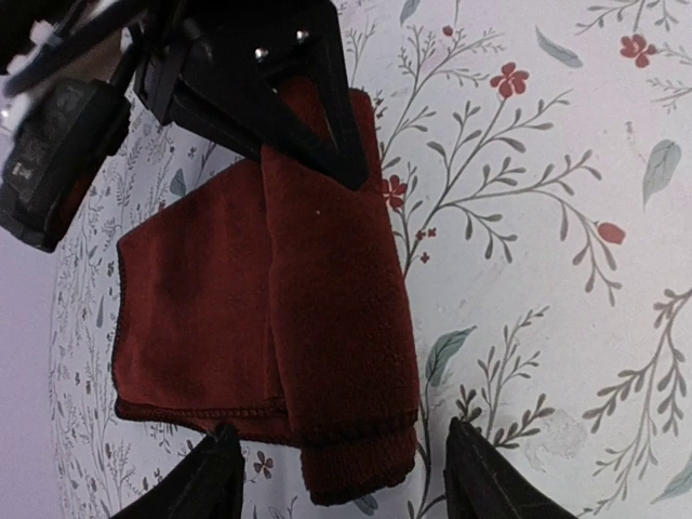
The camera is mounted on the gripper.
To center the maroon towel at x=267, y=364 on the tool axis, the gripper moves 34 millimetres to the left and 25 millimetres down.
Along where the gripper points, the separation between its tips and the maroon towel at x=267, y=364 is 59 millimetres.
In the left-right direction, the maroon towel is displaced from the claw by 34 millimetres to the left.
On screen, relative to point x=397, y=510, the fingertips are higher.
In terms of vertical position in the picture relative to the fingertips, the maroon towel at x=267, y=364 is further up.
